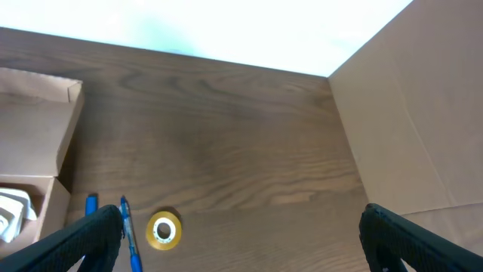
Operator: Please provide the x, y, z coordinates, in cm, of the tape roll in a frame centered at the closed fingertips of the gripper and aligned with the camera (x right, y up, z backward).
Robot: [-11.9, -13.2, -28.1]
